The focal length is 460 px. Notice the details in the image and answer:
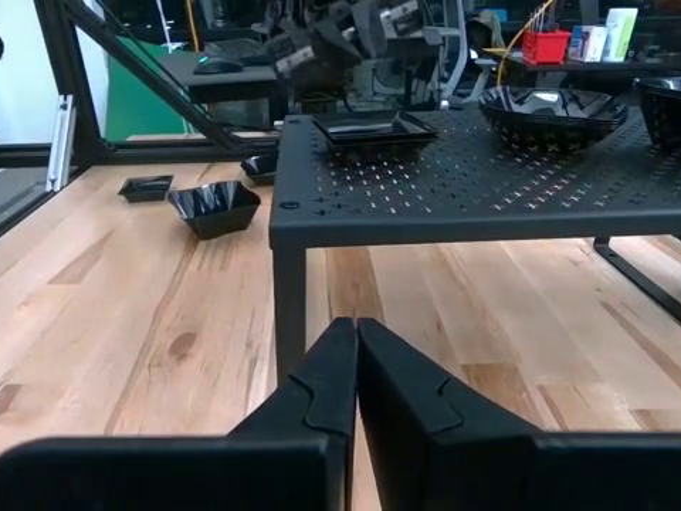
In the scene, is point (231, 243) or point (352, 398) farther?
point (231, 243)

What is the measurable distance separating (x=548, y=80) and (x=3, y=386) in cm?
296.0

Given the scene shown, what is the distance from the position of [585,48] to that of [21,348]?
295.5 cm

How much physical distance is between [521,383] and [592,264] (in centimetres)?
19.6

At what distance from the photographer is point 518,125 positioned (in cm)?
27.6

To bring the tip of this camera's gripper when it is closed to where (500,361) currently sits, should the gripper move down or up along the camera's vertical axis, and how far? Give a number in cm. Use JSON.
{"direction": "down", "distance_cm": 5.4}

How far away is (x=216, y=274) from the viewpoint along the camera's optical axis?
16.36 inches

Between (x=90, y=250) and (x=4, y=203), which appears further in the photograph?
(x=4, y=203)

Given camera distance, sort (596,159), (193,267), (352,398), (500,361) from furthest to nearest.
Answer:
(193,267), (500,361), (596,159), (352,398)

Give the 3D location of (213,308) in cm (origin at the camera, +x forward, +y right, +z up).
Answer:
(36.9, -10.4, -4.3)

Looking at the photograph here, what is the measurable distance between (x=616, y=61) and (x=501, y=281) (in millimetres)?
2713

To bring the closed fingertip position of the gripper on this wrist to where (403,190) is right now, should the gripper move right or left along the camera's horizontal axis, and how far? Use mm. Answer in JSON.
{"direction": "right", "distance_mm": 26}

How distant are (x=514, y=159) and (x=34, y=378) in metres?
0.335

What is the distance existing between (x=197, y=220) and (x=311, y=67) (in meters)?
0.211

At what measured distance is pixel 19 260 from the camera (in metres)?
0.429

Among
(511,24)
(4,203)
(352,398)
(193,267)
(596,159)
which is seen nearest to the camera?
(352,398)

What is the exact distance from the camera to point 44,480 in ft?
0.111

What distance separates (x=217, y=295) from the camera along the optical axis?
0.386 m

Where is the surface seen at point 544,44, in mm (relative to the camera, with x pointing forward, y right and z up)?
(2614, 1125, 1171)

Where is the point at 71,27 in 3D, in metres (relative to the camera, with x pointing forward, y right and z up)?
(0.588, -0.359, 0.303)

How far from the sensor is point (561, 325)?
358 millimetres

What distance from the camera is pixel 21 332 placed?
336 millimetres

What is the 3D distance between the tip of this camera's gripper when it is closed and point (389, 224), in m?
0.093

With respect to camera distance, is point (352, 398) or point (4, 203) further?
point (4, 203)

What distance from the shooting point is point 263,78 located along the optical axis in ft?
3.454

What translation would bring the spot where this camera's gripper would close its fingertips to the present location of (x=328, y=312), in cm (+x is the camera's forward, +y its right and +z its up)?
(25.8, -1.4, -2.7)

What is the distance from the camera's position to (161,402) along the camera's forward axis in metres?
0.282
